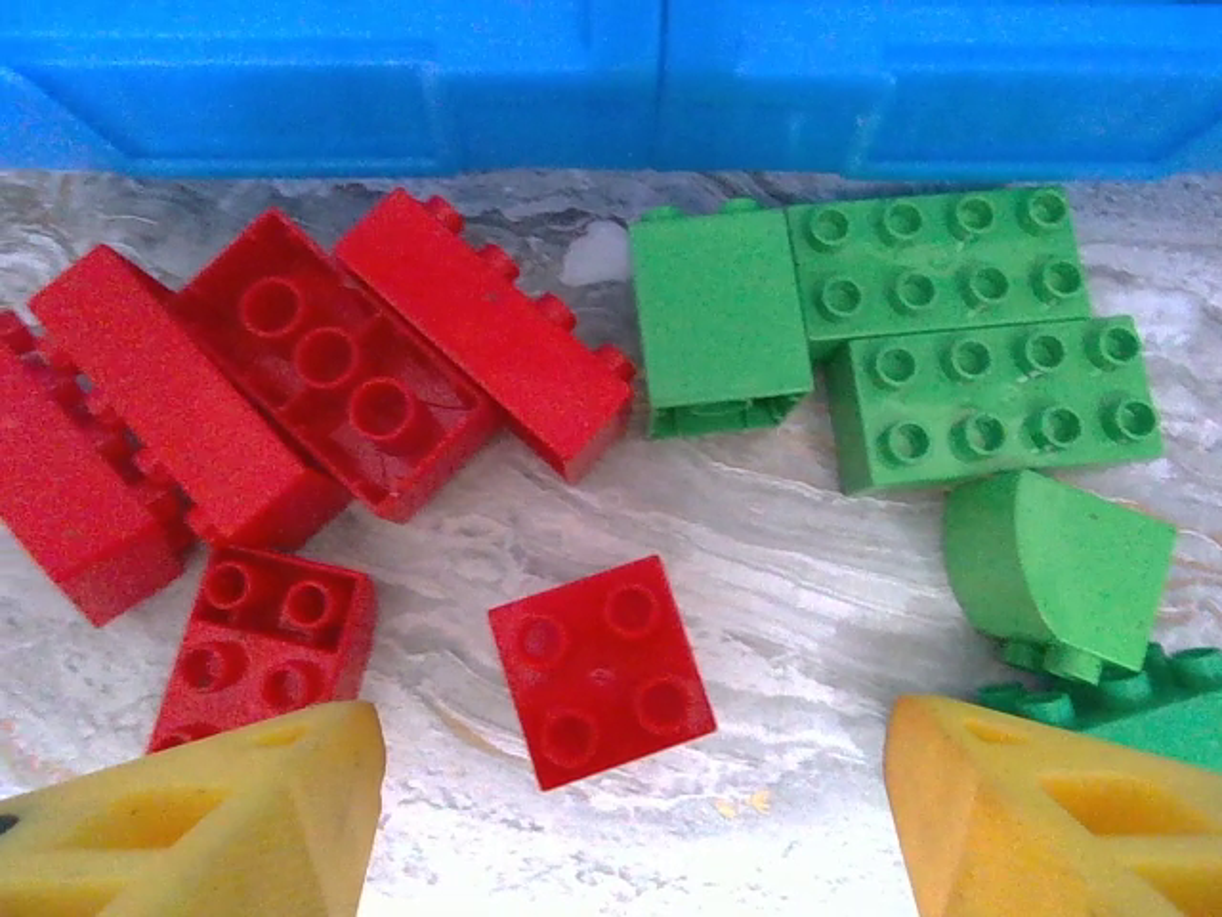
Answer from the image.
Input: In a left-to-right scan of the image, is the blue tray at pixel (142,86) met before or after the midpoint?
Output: before
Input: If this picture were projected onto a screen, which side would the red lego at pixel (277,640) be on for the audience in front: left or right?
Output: left
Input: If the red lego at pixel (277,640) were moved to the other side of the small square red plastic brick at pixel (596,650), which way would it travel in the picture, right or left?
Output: right
